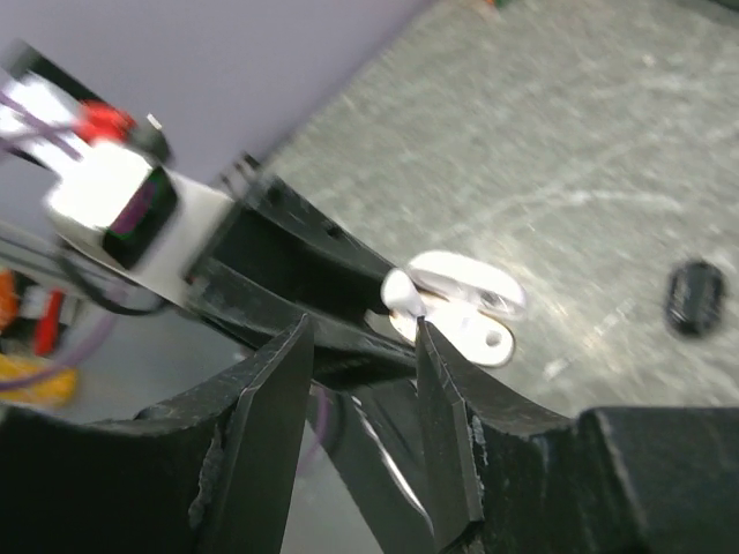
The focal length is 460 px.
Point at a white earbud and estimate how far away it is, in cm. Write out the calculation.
Position in the image: (398, 293)
Endpoints: (386, 305), (415, 288)
Size in pixels = √((415 − 386)² + (305 − 288)²) = 34 px
Real size ≈ 1.4 cm
Distance = focal length × real size / size in pixels = 460 × 1.4 / 34 = 18.9 cm
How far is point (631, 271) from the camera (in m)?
0.43
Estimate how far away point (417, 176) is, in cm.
57.7
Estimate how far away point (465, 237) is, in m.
0.52
